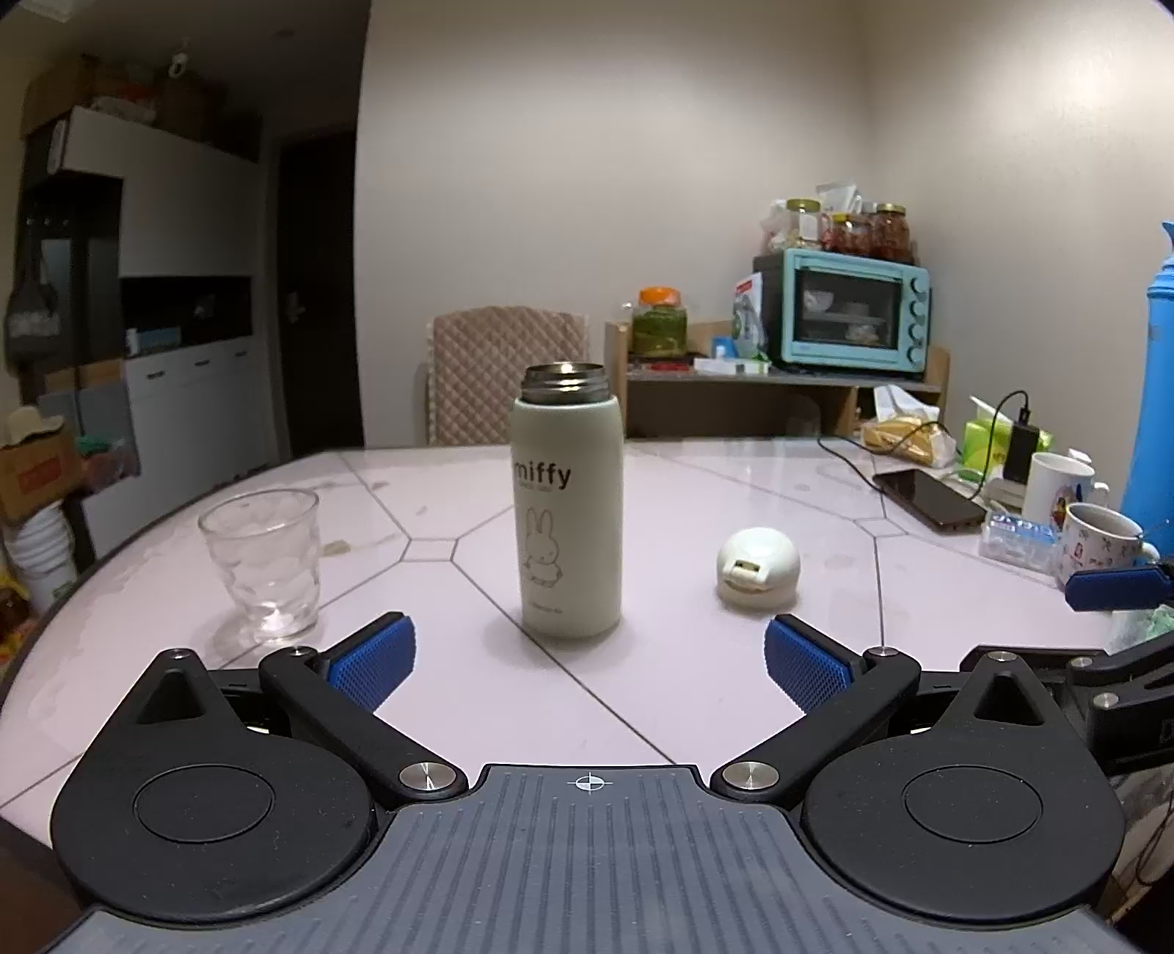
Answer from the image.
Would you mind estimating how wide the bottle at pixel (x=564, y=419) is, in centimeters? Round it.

6 centimeters or so.

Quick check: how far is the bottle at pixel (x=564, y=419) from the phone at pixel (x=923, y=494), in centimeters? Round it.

approx 47 centimeters

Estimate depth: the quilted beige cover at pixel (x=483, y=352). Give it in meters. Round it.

The quilted beige cover at pixel (x=483, y=352) sits about 1.38 meters away.

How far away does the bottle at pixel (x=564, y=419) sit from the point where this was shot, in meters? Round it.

Looks like 0.29 meters.

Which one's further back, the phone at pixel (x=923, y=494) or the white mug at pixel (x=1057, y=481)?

The more distant is the phone.

